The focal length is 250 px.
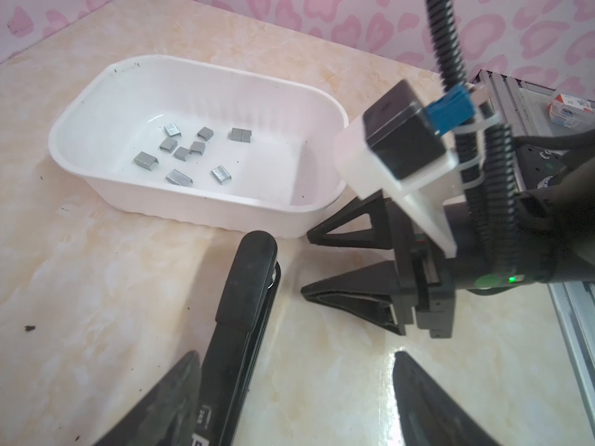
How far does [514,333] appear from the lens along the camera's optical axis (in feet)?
0.779

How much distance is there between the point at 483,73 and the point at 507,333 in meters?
0.501

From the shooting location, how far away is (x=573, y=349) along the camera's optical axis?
0.237 m

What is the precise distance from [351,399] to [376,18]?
597 millimetres

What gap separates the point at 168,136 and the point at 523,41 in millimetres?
638

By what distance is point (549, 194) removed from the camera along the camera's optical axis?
14.9 cm

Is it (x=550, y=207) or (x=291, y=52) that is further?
(x=291, y=52)

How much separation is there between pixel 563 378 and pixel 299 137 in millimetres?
336

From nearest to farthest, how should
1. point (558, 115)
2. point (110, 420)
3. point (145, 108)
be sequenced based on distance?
point (110, 420), point (145, 108), point (558, 115)

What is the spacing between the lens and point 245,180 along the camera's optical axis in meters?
0.278

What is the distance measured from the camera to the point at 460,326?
233 mm

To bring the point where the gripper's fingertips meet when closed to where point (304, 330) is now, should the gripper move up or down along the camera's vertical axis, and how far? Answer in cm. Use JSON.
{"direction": "down", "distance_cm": 3.4}

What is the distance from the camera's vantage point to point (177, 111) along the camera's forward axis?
30.4 cm

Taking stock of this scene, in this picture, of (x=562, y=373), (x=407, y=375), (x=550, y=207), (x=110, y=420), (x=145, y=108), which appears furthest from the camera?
(x=145, y=108)

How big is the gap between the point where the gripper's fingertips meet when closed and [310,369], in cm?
11.7

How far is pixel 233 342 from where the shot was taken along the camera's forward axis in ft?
0.506

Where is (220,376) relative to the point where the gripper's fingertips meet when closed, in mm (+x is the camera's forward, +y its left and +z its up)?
(53, 44, -34)

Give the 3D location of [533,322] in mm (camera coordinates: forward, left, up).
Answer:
(245, -229, -90)

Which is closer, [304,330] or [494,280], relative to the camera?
[494,280]

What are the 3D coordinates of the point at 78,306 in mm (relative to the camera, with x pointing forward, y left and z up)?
(195, 173, -62)

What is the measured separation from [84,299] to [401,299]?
23.7 cm

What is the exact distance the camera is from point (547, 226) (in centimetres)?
14.0

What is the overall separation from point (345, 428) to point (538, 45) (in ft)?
2.204

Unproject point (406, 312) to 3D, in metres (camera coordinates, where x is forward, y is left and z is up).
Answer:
(0.160, -0.069, -0.054)

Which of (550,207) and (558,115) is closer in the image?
(550,207)

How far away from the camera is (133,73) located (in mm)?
259

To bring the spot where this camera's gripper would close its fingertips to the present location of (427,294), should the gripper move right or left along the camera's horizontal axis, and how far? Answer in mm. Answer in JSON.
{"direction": "right", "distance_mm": 80}
